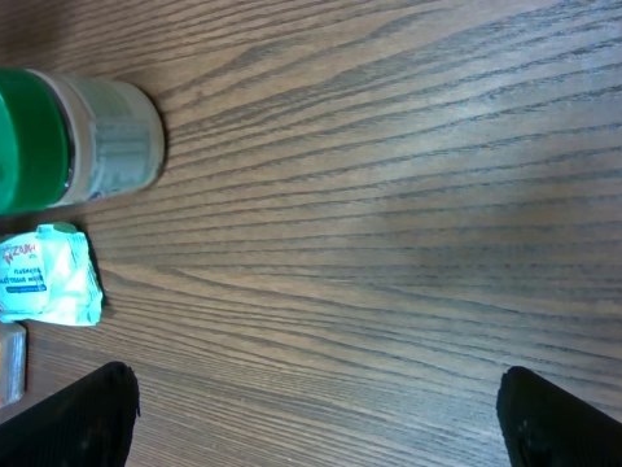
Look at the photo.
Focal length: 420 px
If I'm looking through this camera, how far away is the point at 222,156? 0.230 metres or so.
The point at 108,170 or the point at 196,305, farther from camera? The point at 196,305, by depth.
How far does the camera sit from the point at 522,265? Depth: 0.171 metres.
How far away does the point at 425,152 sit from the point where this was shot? I'd say 0.180 metres.
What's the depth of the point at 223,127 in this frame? Roughly 0.225 metres from the viewpoint.
